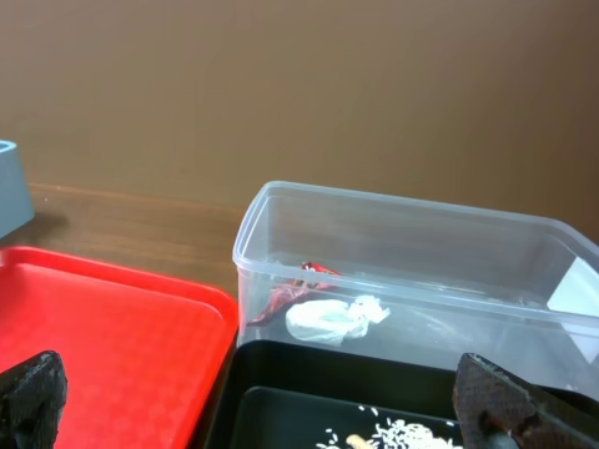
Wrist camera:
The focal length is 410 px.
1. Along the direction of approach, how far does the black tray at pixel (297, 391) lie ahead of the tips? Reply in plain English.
The remaining forward travel before the fingers are even with the black tray at pixel (297, 391) is 16.2 cm.
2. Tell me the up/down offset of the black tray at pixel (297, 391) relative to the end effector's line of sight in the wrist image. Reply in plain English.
From the hand camera's perspective, the black tray at pixel (297, 391) is offset from the gripper centerline by 18.0 cm down.
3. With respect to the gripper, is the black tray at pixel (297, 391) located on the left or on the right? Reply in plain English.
To center on the black tray at pixel (297, 391), the arm must translate right.
